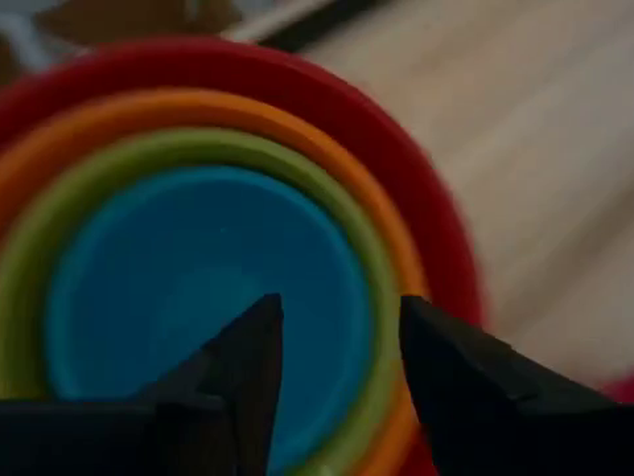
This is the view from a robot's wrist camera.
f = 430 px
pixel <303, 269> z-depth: 24 centimetres
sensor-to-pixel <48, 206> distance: 19 centimetres
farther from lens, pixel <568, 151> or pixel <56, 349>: pixel <568, 151>
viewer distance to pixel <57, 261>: 20 centimetres
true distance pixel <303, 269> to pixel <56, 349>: 12 centimetres
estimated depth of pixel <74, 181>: 19 centimetres
